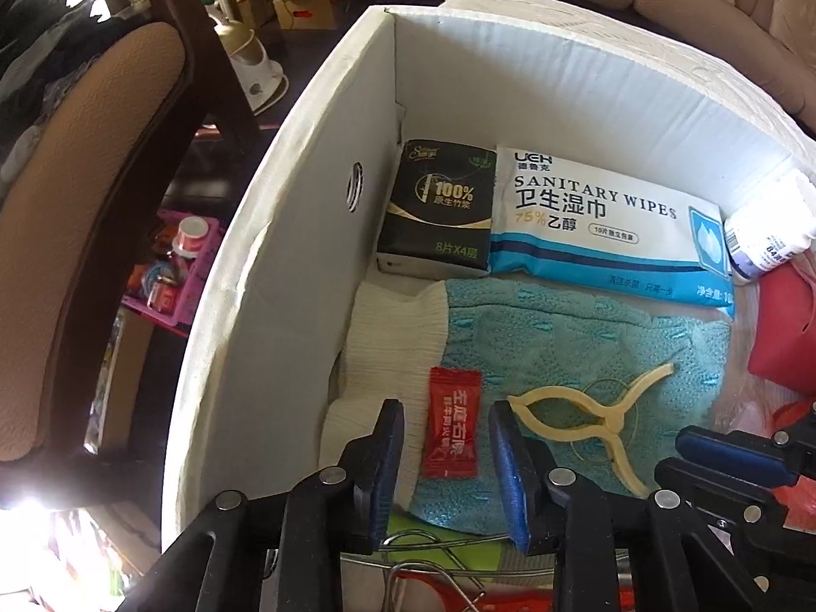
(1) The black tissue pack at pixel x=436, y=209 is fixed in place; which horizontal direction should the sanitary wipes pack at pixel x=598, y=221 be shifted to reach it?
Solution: Left
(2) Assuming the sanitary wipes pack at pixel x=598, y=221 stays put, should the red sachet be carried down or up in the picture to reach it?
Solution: Up
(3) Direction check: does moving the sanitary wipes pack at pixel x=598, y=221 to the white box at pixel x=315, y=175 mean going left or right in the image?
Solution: Left
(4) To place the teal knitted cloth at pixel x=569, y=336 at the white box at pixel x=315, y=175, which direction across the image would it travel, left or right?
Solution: Left
